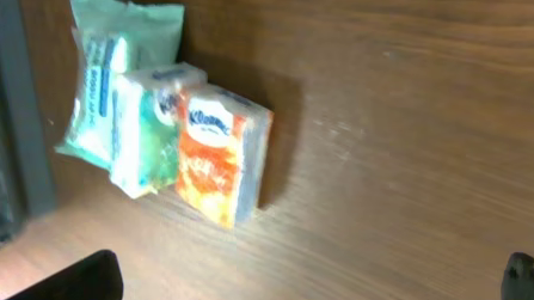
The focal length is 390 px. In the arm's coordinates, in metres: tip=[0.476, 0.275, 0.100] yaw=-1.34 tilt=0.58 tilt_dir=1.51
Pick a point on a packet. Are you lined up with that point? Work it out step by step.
Packet: pixel (149, 89)
Spot straight below the gripper: (429, 156)
Error right in the picture ~ -0.143 m
Error up in the picture ~ 0.023 m
Picture right, in the arm's axes = (cos(yaw), sin(yaw)) = (cos(-1.34), sin(-1.34)) = (0.229, -0.973)
Picture up, in the arm's axes = (-sin(yaw), cos(yaw)) = (0.973, 0.229)
Move = error right * picture right + error up * picture up = -0.143 * (0.229, -0.973) + 0.023 * (0.973, 0.229) = (-0.010, 0.144) m
New position = tip + move = (0.476, 0.275) + (-0.010, 0.144) = (0.466, 0.419) m
Distance to move = sqrt((-0.010)**2 + 0.144**2) = 0.144 m
Lined up (within 0.02 m)? 0.144 >= 0.02, so no
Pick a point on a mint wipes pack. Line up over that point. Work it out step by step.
Mint wipes pack: pixel (126, 31)
Spot straight below the gripper: (429, 156)
Error right in the picture ~ -0.181 m
Error up in the picture ~ 0.054 m
Picture right, in the arm's axes = (cos(yaw), sin(yaw)) = (cos(-1.34), sin(-1.34)) = (0.229, -0.973)
Picture up, in the arm's axes = (-sin(yaw), cos(yaw)) = (0.973, 0.229)
Move = error right * picture right + error up * picture up = -0.181 * (0.229, -0.973) + 0.054 * (0.973, 0.229) = (0.011, 0.188) m
New position = tip + move = (0.476, 0.275) + (0.011, 0.188) = (0.487, 0.463) m
Distance to move = sqrt(0.011**2 + 0.188**2) = 0.188 m
Already lined up (within 0.02 m)? 0.188 >= 0.02, so no
